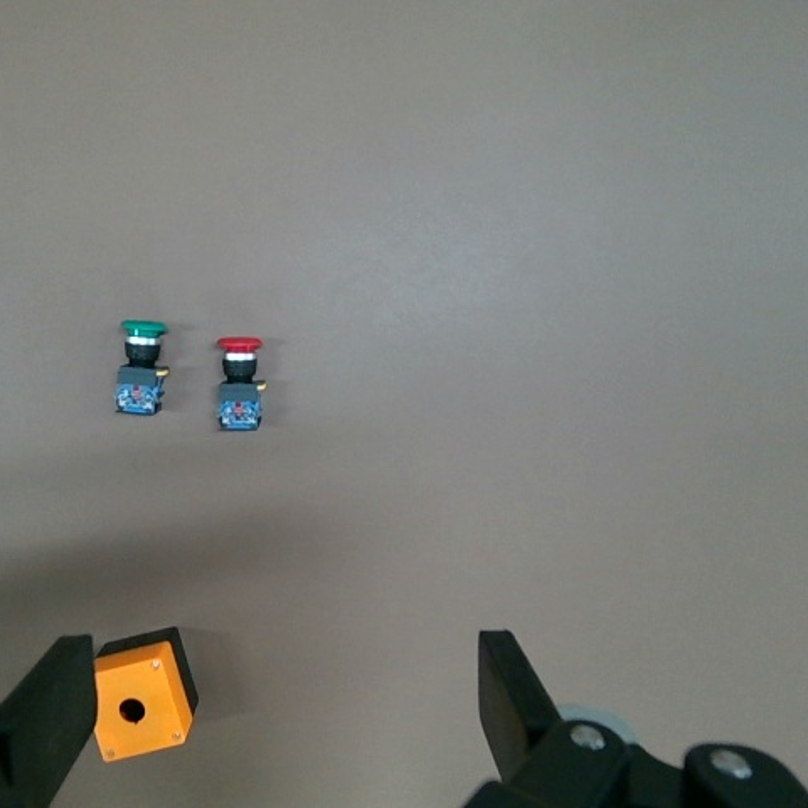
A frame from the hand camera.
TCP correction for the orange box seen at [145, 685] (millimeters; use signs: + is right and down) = (-139, 214)
